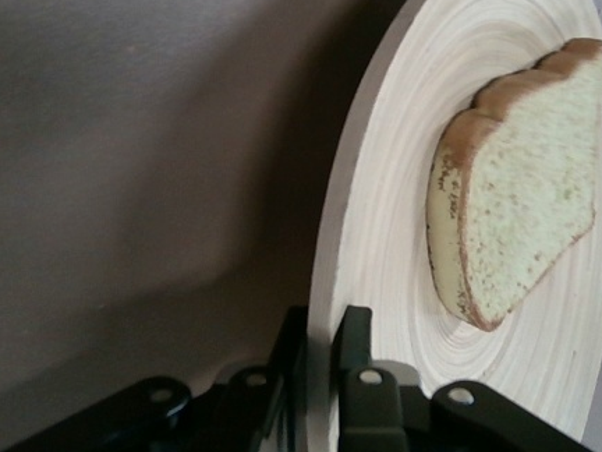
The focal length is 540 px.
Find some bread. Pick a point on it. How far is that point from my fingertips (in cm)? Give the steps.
Where the fingertips would meet: at (325, 359), depth: about 16.4 cm
Bread: at (523, 184), depth: about 25.2 cm
Forward = object depth - fingertip depth = 25.2 - 16.4 = 8.8 cm
Right of the fingertips: about 8.7 cm
Down from the fingertips: about -4.8 cm
Distance = sqrt(forward^2 + right^2 + down^2) = sqrt(8.8^2 + 8.7^2 + (-4.8)^2) = 13.3 cm
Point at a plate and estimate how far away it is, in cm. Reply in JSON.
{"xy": [383, 233], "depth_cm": 19.5}
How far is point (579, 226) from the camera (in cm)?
29.9
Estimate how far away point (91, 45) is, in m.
0.141
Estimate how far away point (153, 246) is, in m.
0.161
